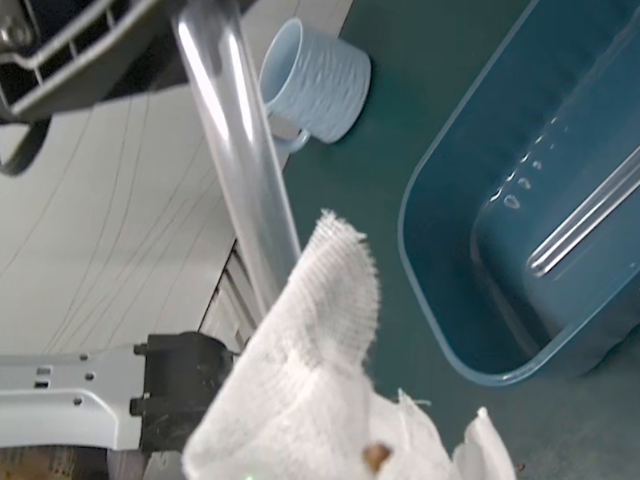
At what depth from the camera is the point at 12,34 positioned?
14.6 cm

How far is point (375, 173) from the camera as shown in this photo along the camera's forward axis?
0.521 metres

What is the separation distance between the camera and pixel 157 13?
127 mm

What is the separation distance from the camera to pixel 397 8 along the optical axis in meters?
0.571

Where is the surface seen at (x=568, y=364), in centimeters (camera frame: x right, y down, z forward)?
(12.5, 5.8, 25.5)

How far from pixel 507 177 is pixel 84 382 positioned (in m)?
0.327

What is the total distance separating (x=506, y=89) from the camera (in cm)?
33.1

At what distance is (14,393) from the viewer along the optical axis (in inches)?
15.54

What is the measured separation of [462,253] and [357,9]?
1.290 ft

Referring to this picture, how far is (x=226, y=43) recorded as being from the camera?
12.7 cm

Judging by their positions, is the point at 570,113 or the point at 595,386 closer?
the point at 595,386

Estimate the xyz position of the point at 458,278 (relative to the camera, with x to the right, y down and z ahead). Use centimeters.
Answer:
(9.5, 2.4, 35.0)

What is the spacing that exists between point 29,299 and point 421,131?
52.0 centimetres

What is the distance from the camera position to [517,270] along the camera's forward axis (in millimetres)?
340

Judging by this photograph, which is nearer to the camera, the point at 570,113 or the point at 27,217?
the point at 570,113

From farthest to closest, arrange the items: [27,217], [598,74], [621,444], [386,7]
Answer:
[27,217] → [386,7] → [598,74] → [621,444]

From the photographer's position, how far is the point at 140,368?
1.375ft

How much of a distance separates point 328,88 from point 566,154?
0.908 ft

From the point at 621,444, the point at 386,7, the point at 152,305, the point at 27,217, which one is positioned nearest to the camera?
the point at 621,444

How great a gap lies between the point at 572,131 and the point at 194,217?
20.16 inches

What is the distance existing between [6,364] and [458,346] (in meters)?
0.313

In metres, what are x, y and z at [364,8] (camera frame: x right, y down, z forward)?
(0.057, -0.253, 0.638)

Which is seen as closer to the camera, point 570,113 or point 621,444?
point 621,444
